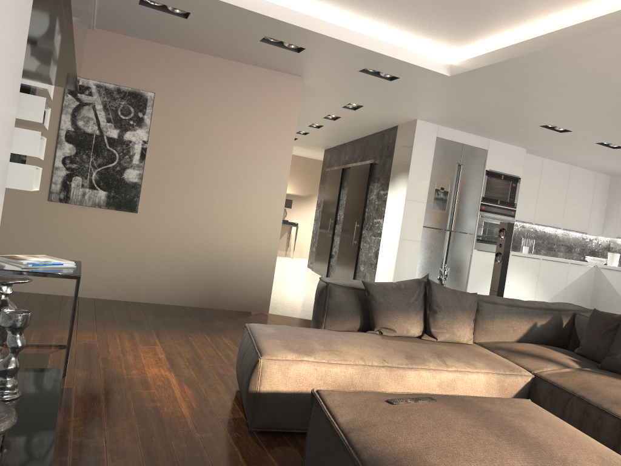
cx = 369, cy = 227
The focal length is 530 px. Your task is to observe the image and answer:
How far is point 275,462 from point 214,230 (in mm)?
3432

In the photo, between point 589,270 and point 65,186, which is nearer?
point 65,186

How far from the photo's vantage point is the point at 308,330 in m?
3.12

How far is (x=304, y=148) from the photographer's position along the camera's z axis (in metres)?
11.5

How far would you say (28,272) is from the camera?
9.31ft

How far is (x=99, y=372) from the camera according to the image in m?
3.09

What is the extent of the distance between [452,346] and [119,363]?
2.05 meters

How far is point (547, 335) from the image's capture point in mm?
3821

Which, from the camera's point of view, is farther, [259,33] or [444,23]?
[259,33]

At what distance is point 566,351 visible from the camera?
3.54m

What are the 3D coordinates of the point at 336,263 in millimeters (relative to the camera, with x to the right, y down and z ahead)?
(-551, 612, 9088)

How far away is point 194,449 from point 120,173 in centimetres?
349

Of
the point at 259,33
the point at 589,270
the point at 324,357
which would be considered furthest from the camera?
the point at 589,270

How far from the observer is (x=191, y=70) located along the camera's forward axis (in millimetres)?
5232

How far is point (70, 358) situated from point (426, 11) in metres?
3.34

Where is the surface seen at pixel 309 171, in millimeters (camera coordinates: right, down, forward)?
(-1480, -1399, 13267)

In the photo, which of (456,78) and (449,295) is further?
(456,78)

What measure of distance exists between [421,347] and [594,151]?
204 inches

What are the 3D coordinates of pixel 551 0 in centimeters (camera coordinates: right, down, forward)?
(118, -147, 346)

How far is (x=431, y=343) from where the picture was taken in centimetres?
319

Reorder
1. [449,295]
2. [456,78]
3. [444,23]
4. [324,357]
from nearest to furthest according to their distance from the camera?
[324,357] → [449,295] → [444,23] → [456,78]

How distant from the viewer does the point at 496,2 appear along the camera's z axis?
3.59m

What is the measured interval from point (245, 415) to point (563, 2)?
3164 millimetres
